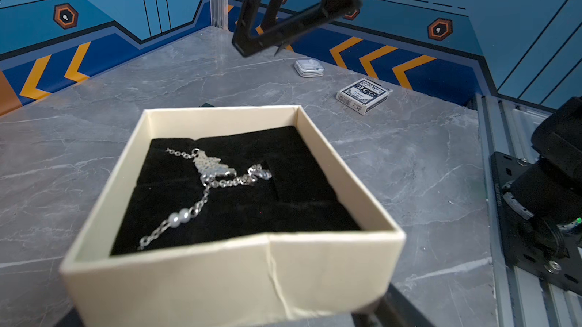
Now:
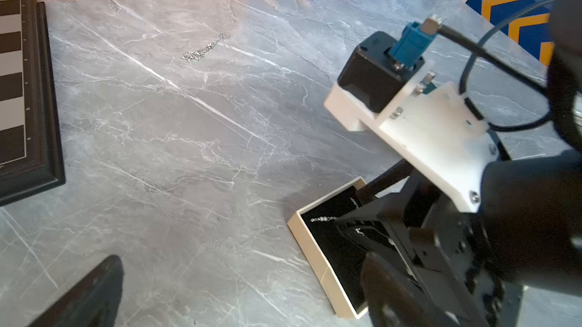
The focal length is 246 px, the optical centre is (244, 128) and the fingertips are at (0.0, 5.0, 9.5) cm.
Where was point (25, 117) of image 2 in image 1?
out of view
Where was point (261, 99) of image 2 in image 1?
[57, 213]
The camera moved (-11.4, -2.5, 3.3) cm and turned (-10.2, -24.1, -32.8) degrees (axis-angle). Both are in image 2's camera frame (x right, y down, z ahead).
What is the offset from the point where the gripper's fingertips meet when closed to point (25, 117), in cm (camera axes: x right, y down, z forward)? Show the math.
Same point in image 1: out of view, so can't triangulate
Depth ≈ 23.7 cm
Right of the camera = (x - centre x) × depth / focal length = (25 - 244) × 23.7 / 246 = -21.1 cm
Down from the camera = (y - centre y) × depth / focal length = (117 - 128) × 23.7 / 246 = -1.1 cm
From the fingertips = (right, down, depth) - fingertips = (-21.1, -1.1, 23.7) - (0.0, 5.0, 9.5) = (-21.1, -6.1, 14.2) cm
Is that point where the fingertips would close? no
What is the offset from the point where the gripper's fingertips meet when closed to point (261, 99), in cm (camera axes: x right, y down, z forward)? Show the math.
Same point in image 1: (57, 213)
Lens distortion: small
Without the rotation = (57, 213) rotated by (10.2, 24.1, 32.8) degrees = (183, 91)
Disparity in x = 183 - 261 = -78 px
Pixels from centre = 183 - 244 = -61 px
Depth = (focal length × move right - pixels from centre × move ahead) / disparity = (246 × (-11.4) - (-61) × 3.3) / (-78) = (-2804.4 - (-201.3)) / (-78) = -2603.1 / (-78) = 33.4 cm
Right of the camera ≈ 2.3 cm
Down from the camera ≈ -3.6 cm
From the fingertips = (right, down, depth) - fingertips = (2.3, -3.6, 33.4) - (0.0, 5.0, 9.5) = (2.3, -8.6, 23.9) cm
Is that point where the fingertips would close? no
